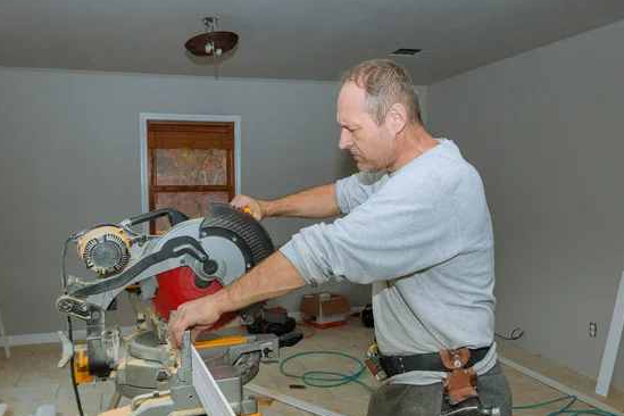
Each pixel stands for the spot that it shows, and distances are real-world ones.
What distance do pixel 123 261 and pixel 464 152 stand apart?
173 inches

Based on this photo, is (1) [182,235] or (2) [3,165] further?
(2) [3,165]

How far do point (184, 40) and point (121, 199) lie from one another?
6.05ft

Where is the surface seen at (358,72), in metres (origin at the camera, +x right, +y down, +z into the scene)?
(0.12, -0.34, 1.33)

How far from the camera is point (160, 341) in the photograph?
1.63m

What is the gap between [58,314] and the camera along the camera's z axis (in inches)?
191

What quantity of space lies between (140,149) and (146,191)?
0.40 metres

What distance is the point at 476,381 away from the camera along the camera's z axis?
140cm

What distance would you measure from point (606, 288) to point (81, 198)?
4376 millimetres

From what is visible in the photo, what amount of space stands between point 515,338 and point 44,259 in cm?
423

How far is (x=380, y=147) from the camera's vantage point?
134 centimetres

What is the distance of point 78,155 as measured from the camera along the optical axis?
191 inches

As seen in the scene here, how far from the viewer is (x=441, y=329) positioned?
4.42ft

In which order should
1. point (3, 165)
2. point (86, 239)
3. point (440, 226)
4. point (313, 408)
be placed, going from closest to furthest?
point (440, 226) < point (86, 239) < point (313, 408) < point (3, 165)

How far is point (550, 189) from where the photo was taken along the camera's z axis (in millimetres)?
4230

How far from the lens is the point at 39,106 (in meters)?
4.71

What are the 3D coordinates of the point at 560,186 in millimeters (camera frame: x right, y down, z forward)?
(1905, -161, 4129)

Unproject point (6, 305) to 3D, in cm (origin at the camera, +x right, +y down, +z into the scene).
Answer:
(-274, 87, 472)

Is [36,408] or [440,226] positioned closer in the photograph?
[440,226]

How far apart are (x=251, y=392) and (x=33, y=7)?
273cm

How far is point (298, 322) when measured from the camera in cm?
547

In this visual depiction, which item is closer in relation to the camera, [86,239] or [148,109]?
[86,239]

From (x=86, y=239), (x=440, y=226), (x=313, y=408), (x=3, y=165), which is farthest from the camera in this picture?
(x=3, y=165)
